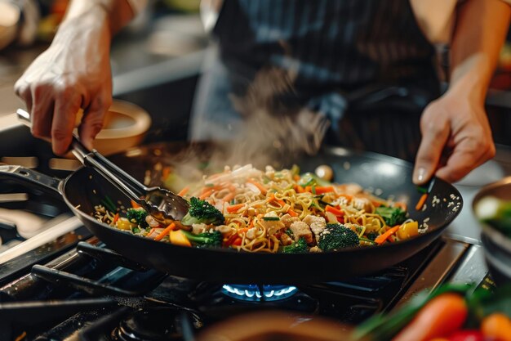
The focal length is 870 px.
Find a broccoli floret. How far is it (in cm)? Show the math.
Location: (202, 213)
Edges: (188, 211), (224, 218)
Size in pixels = √((224 - 188)² + (218 - 211)²) = 37 px
Actual size ≈ 3.4 cm
Depth = focal length · actual size / size in pixels = 870 · 3.4 / 37 = 79.9 cm
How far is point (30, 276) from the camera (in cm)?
78.1
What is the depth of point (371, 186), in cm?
98.5
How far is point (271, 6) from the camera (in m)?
1.120
